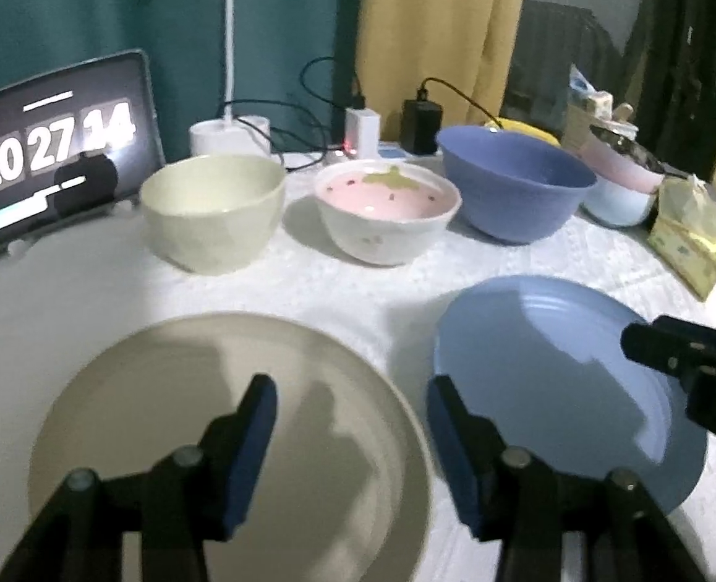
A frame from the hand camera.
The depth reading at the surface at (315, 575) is 12.8 cm.
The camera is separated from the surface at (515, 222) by 31.2 cm.
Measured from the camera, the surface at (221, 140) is 36.6 cm away.
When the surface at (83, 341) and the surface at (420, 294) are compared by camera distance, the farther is the surface at (420, 294).
